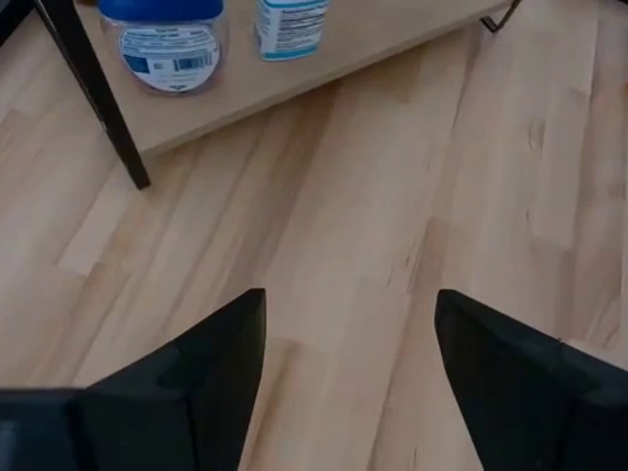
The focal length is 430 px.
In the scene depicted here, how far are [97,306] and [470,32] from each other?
0.440 metres

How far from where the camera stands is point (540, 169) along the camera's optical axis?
400mm

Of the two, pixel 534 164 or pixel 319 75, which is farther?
pixel 534 164

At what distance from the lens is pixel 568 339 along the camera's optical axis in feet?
1.131

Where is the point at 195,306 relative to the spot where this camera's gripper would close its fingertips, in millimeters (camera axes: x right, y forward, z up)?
(-97, 196, -31)

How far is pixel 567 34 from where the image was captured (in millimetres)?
470

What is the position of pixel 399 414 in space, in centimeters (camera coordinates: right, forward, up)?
(6.2, 30.3, -12.9)

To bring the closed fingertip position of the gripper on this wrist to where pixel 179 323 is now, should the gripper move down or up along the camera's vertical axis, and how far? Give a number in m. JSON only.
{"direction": "down", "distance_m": 0.042}

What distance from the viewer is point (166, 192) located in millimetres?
330

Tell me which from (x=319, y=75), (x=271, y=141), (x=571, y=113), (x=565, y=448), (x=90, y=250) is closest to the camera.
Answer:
(x=565, y=448)

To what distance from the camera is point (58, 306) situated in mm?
290

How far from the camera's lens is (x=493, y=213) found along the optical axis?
0.374 meters

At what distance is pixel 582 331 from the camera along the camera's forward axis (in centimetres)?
34.9

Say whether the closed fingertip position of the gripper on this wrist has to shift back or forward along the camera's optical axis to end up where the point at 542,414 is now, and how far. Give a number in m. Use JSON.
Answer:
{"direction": "back", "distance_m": 0.044}

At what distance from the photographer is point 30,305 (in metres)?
0.287

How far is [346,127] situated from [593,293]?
0.857 feet

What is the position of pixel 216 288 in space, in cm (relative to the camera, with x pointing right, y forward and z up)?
(-7.1, 31.2, -3.9)

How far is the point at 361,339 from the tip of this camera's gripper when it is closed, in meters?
0.217

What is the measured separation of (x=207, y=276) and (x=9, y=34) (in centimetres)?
26.6

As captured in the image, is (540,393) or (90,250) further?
(90,250)

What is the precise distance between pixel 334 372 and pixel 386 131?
215 millimetres

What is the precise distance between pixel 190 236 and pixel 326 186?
11.7 cm

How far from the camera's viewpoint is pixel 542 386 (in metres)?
0.065

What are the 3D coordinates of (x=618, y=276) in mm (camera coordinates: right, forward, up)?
(274, 374, -37)

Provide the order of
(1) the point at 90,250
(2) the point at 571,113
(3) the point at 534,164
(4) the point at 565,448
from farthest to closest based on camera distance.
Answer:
(2) the point at 571,113 → (3) the point at 534,164 → (1) the point at 90,250 → (4) the point at 565,448

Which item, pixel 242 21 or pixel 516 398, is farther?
pixel 242 21

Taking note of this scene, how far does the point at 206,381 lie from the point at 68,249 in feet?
0.948
